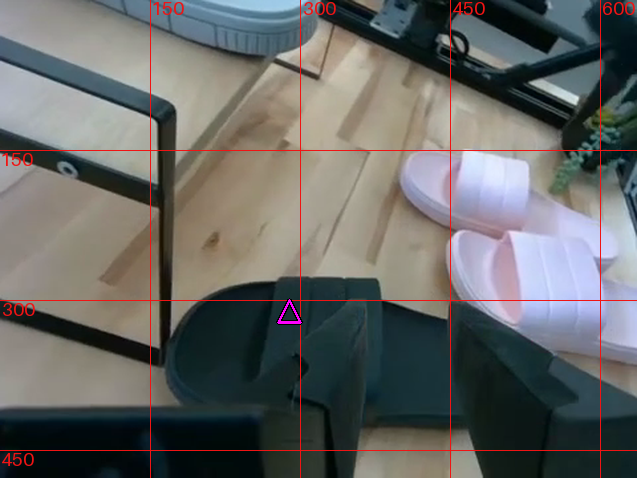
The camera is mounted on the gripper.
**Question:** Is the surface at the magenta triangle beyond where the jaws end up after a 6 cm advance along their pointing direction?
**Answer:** yes

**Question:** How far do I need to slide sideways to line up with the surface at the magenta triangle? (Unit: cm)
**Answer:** 5.9 cm to the left

